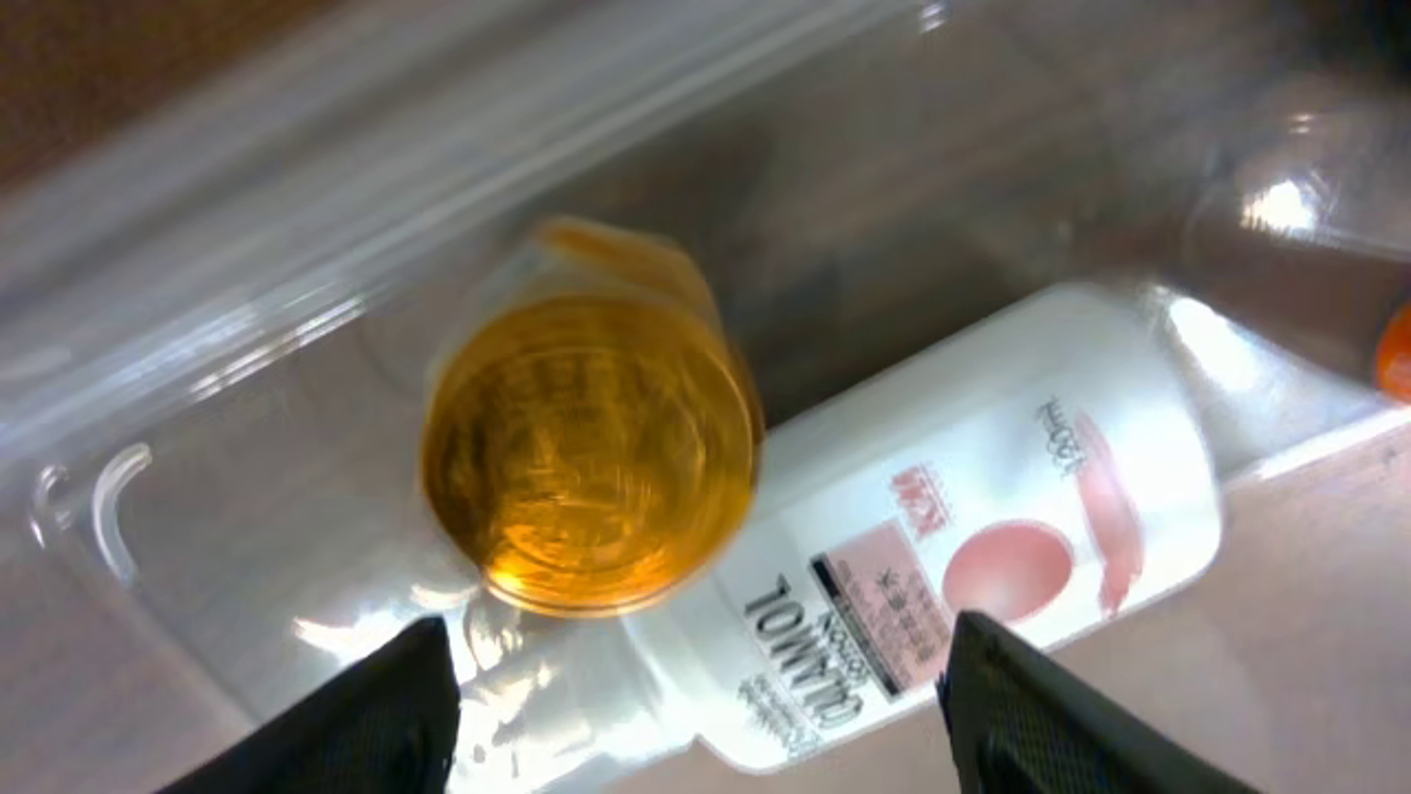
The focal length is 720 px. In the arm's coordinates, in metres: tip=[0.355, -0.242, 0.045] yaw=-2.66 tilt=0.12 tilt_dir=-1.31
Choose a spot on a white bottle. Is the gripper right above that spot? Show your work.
White bottle: pixel (993, 486)
Going straight down, the gripper lands at: (699, 553)
Gap right in the picture ~ 0.046 m
Gap up in the picture ~ 0.013 m
Picture right, in the arm's axes = (cos(yaw), sin(yaw)) = (cos(-2.66), sin(-2.66)) = (-0.886, -0.463)
Picture up, in the arm's axes = (-sin(yaw), cos(yaw)) = (0.463, -0.886)
Move = gap right * picture right + gap up * picture up = 0.046 * (-0.886, -0.463) + 0.013 * (0.463, -0.886) = (-0.035, -0.033) m
Goal = tip + move = (0.355, -0.242) + (-0.035, -0.033) = (0.320, -0.275) m
Length of the move = sqrt((-0.035)**2 + (-0.033)**2) = 0.048 m
Lined up (within 0.02 m)? 0.048 >= 0.02, so no
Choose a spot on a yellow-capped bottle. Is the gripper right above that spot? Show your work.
Yellow-capped bottle: pixel (596, 426)
Going straight down, the gripper lands at: (699, 553)
Gap right in the picture ~ -0.013 m
Gap up in the picture ~ 0.033 m
Picture right, in the arm's axes = (cos(yaw), sin(yaw)) = (cos(-2.66), sin(-2.66)) = (-0.886, -0.463)
Picture up, in the arm's axes = (-sin(yaw), cos(yaw)) = (0.463, -0.886)
Move = gap right * picture right + gap up * picture up = -0.013 * (-0.886, -0.463) + 0.033 * (0.463, -0.886) = (0.027, -0.023) m
Goal = tip + move = (0.355, -0.242) + (0.027, -0.023) = (0.382, -0.265) m
Length of the move = sqrt(0.027**2 + (-0.023)**2) = 0.035 m
Lined up (within 0.02 m)? 0.035 >= 0.02, so no
